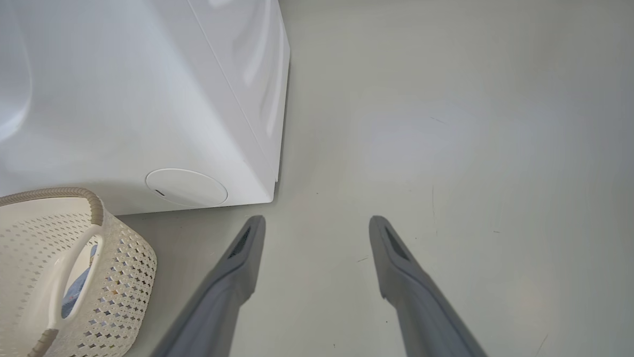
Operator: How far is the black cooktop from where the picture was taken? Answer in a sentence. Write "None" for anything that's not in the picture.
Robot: None
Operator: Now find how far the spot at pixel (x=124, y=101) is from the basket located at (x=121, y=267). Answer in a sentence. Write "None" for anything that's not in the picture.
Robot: distance from the basket located at (x=121, y=267) to the spot at pixel (x=124, y=101) is roughly 209 mm
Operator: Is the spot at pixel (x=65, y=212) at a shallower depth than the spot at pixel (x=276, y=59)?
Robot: yes
